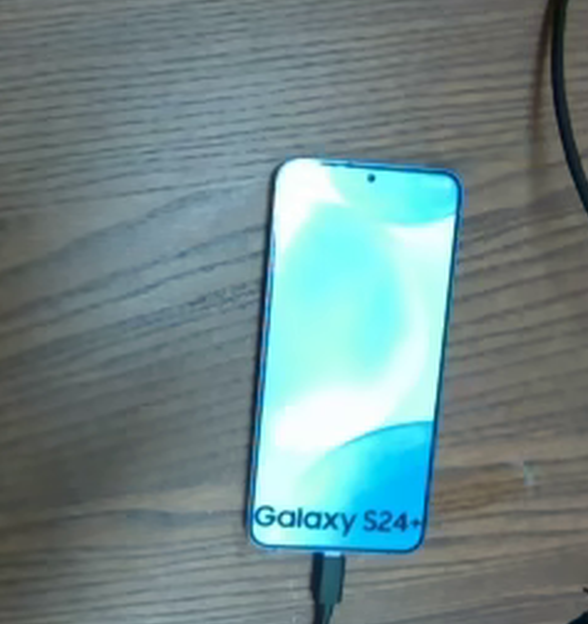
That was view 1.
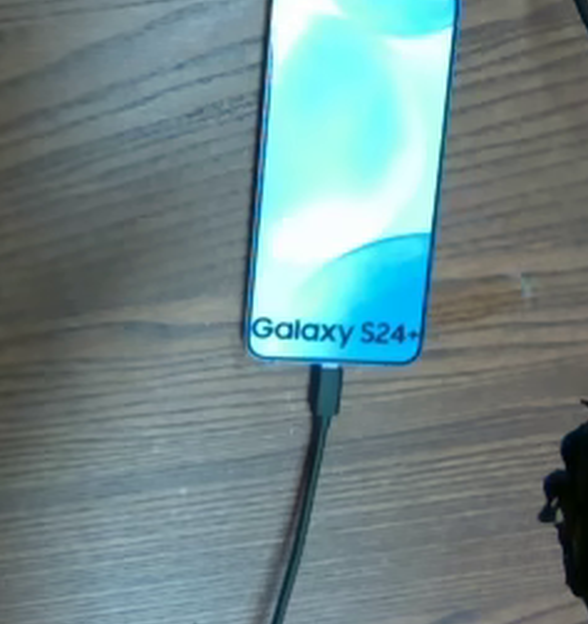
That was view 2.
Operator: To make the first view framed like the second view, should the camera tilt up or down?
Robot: down
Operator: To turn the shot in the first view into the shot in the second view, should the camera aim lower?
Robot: yes
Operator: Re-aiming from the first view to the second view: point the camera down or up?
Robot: down
